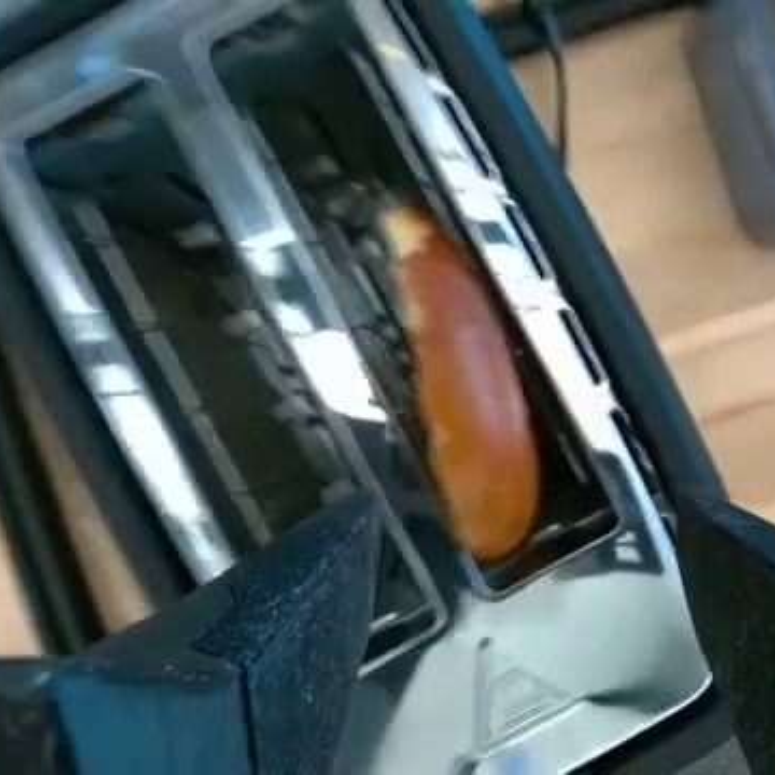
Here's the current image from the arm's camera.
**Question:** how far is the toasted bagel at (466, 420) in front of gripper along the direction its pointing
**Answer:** 3.8 cm.

